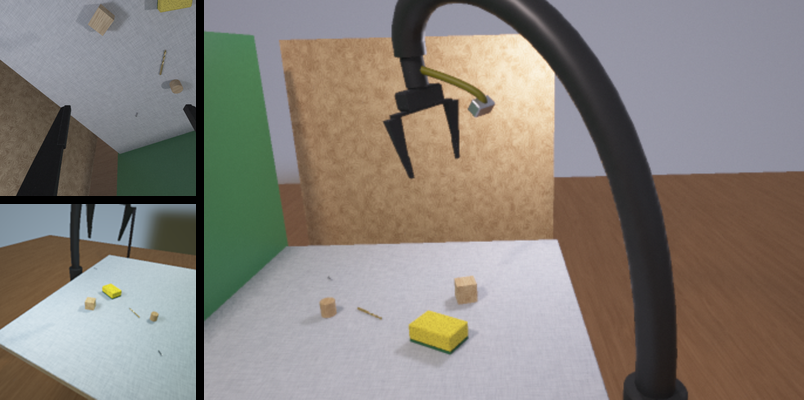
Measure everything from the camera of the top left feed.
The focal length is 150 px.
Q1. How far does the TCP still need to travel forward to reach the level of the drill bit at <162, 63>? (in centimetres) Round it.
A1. 26 centimetres

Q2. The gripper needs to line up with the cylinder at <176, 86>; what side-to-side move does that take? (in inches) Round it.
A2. 8 inches to the right

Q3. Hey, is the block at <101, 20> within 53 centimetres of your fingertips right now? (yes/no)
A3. yes

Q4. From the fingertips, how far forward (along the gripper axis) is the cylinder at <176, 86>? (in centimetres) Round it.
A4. 22 centimetres

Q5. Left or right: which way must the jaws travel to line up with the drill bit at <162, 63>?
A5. right

